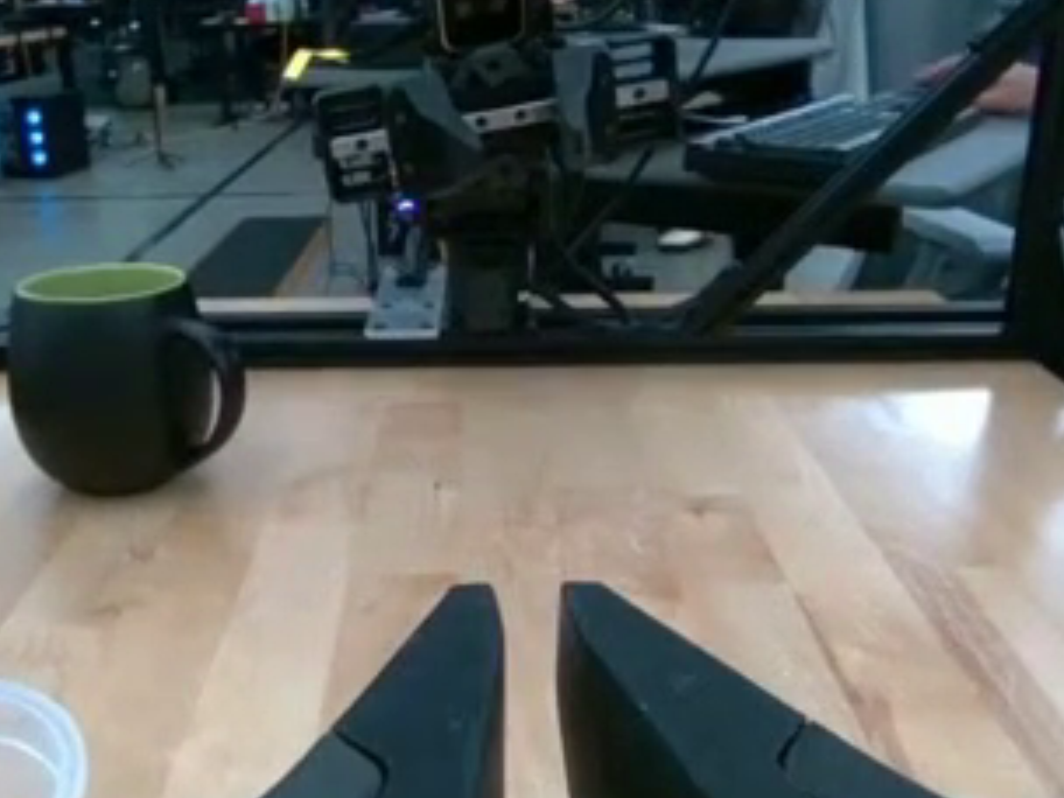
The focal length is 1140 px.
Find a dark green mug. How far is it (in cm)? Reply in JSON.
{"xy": [120, 362], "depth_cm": 54.6}
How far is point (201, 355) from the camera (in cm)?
55.8
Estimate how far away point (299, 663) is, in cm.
43.9
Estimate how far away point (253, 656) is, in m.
0.445
